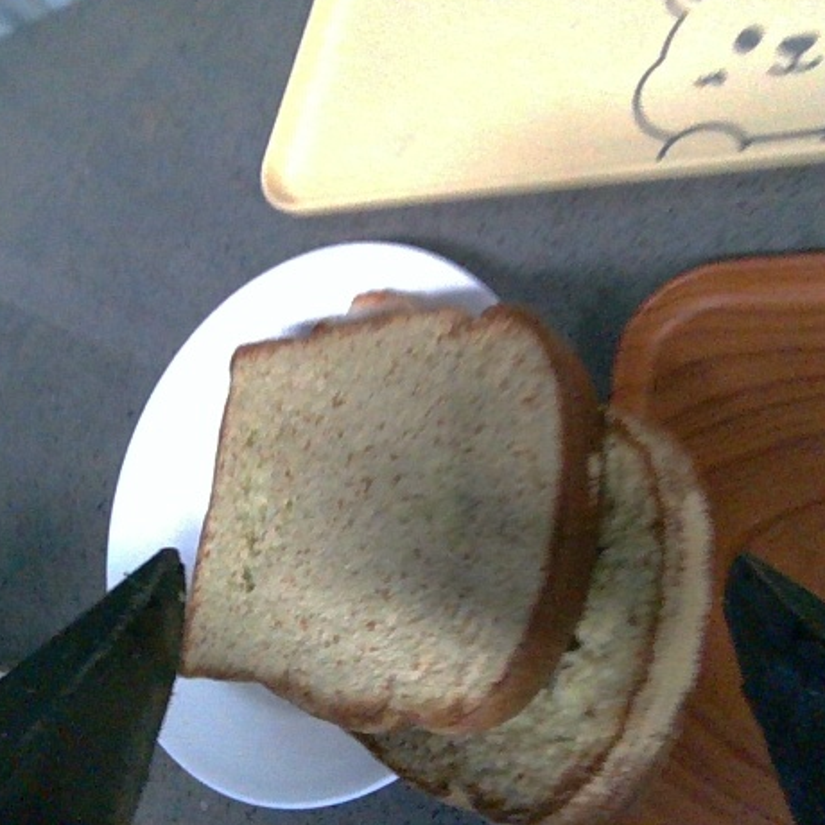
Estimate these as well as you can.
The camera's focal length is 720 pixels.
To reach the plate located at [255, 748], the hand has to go left.
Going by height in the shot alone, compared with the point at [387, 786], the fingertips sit higher.
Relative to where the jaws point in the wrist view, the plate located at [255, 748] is 151 mm down.
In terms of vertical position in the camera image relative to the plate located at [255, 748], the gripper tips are further up.
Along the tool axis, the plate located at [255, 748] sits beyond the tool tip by 76 mm.
